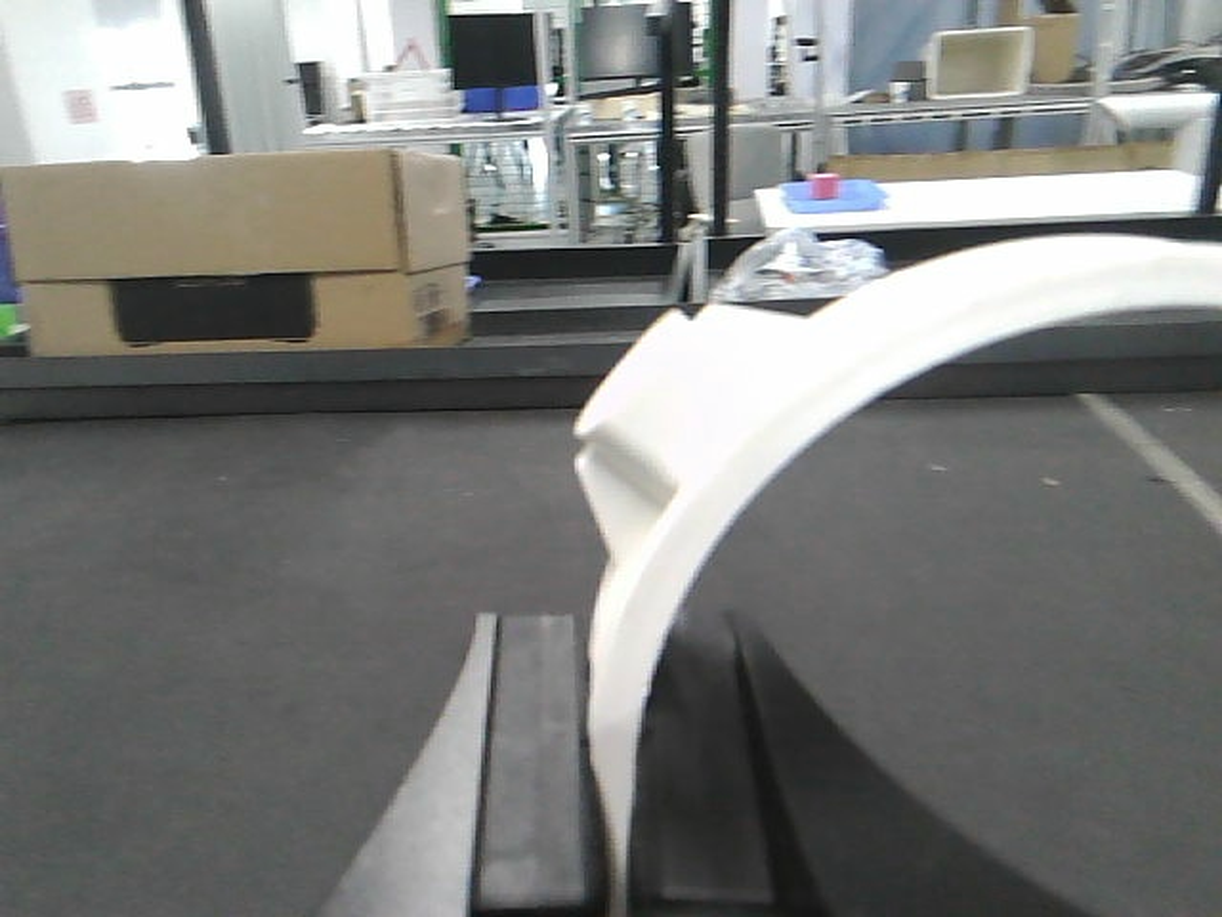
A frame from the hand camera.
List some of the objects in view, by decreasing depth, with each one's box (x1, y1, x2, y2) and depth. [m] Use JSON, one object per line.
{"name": "red cup", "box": [808, 172, 840, 201], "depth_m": 2.206}
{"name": "blue tray", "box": [781, 180, 886, 214], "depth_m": 2.188}
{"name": "clear plastic bag", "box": [710, 229, 888, 304], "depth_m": 1.657}
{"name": "brown cardboard box", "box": [23, 266, 468, 357], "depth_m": 1.056}
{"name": "brown cardboard box", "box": [0, 149, 468, 283], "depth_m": 1.014}

